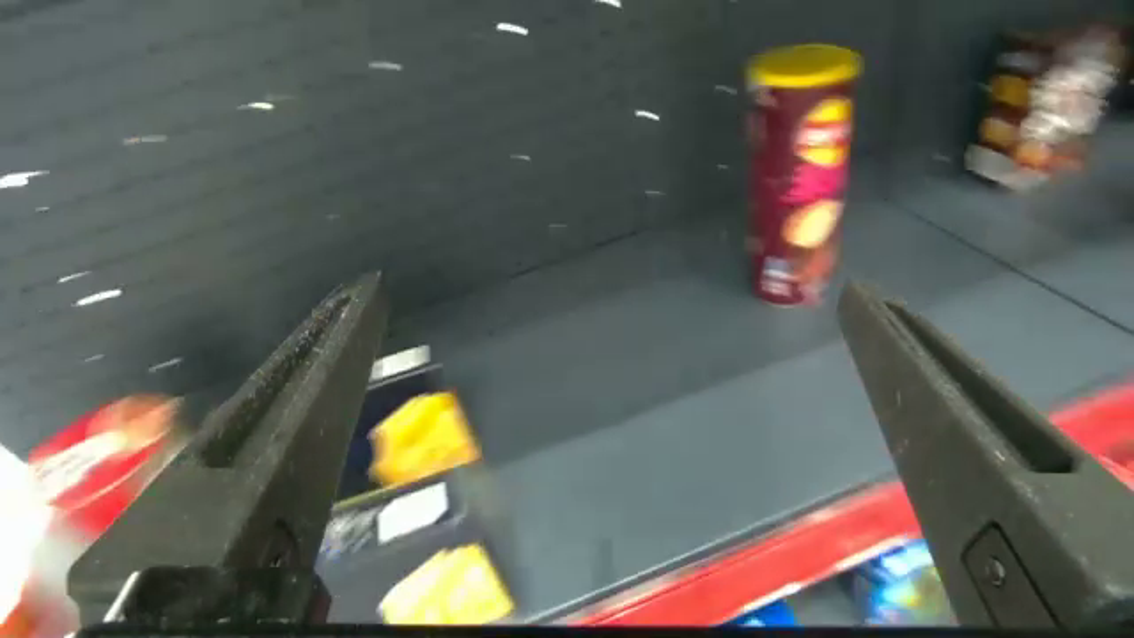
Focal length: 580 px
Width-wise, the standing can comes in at 7.5cm.
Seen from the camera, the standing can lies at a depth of 45.3cm.
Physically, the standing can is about 21.6cm in length.
